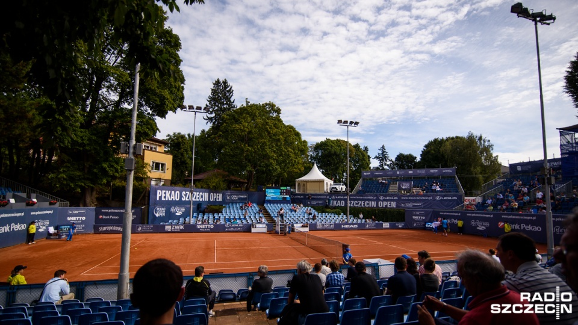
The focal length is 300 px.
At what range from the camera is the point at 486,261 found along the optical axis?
2238mm

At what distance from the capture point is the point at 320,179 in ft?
170

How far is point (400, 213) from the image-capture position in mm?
37250

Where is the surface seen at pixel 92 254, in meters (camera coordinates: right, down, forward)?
(-12.43, 5.81, 18.89)

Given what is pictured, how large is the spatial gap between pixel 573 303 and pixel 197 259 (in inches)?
714

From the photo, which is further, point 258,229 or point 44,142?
point 258,229

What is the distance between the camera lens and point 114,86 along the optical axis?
29.0 metres

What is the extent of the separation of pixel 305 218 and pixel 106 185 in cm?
2475

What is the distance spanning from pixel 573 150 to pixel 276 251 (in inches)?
1212

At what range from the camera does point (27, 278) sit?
13375 mm

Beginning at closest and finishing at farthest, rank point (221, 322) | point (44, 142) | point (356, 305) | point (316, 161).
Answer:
point (44, 142), point (356, 305), point (221, 322), point (316, 161)

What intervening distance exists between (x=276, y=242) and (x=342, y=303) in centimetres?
1779

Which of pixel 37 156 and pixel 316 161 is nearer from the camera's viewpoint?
pixel 37 156

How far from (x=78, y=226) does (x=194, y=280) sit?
25420mm

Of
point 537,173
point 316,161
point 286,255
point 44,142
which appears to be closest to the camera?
point 44,142

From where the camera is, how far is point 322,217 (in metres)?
37.6

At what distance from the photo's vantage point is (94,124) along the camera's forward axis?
93.9 feet

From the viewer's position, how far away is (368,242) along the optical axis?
25516 millimetres

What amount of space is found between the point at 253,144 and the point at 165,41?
1748 cm

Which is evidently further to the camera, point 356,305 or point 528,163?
point 528,163

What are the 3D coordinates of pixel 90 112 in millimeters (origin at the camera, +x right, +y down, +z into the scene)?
(-18746, -4694, 28219)

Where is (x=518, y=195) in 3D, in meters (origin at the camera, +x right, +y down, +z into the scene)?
(24.68, 3.53, 32.09)

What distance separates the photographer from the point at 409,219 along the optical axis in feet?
117
